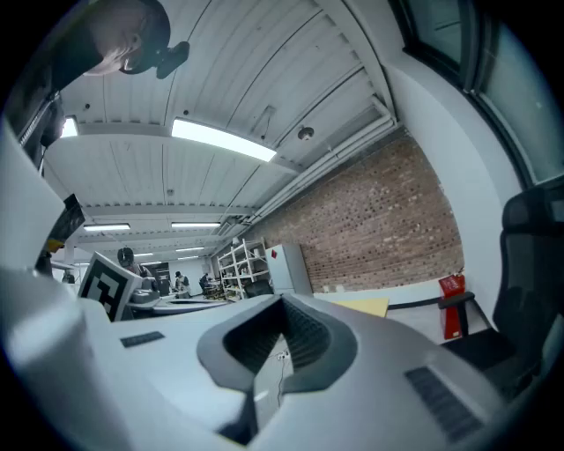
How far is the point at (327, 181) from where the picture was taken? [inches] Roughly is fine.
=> The camera is 90 inches from the point at (327, 181).
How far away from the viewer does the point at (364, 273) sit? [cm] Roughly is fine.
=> It's roughly 187 centimetres from the lens.
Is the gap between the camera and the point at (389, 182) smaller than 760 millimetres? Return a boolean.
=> false
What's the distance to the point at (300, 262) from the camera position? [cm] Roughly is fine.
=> Its depth is about 258 centimetres.
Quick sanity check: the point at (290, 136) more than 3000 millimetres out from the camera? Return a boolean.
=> false
